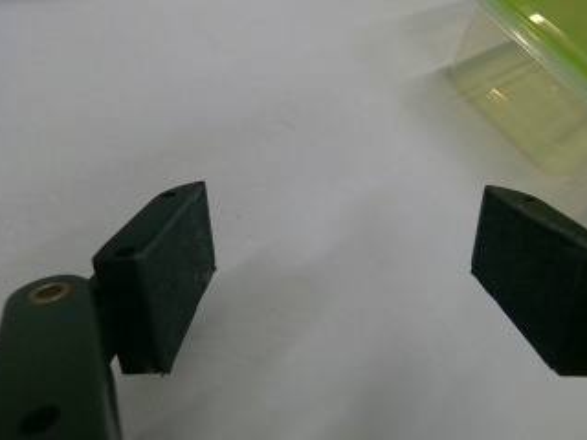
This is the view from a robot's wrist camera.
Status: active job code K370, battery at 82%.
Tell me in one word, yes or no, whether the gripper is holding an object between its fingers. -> No
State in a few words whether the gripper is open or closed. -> The gripper is open.
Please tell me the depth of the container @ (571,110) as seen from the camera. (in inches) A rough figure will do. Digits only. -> 7
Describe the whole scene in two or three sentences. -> Two dark gripper fingers reach in from the left and right over a plain, pale surface. In the top right corner, part of a clear plastic container with a green lid is visible. The space between the fingers is empty, with soft shadows on the surface.
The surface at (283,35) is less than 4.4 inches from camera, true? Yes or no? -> No
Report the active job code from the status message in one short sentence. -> The active job code is K370.
